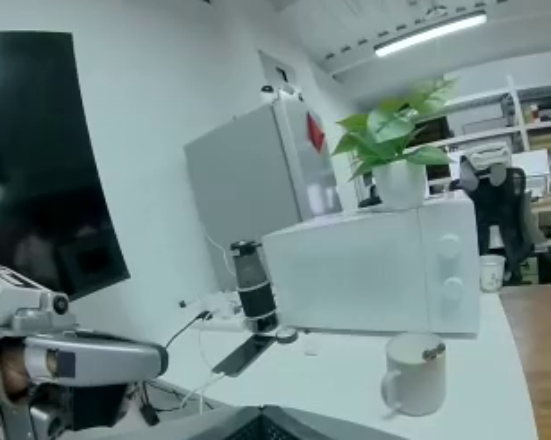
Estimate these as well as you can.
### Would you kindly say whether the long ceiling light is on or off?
The long ceiling light appears to be on.

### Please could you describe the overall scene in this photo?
A white table in a bright room holds several everyday items, including a white microwave-like appliance with a potted plant on top, a pale mug and a dark cylindrical object. Behind it stand a grey refrigerator-like cabinet, an office chair and some shelves. Parts of robotic equipment and a large dark screen are visible on the left.

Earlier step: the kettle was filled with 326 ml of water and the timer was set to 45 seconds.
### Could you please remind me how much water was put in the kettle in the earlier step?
The kettle was filled with 326 ml of water.

### Which sits in front relative to the camera, the mug @ 417,378 or point 432,240?
The mug @ 417,378 is the nearer one.

### The mug @ 417,378 is how far from point 140,233? (Unit: inches)
The distance is about 43.2 in.

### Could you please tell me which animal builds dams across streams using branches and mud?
The beaver

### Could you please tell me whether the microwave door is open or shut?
The microwave door is shut.

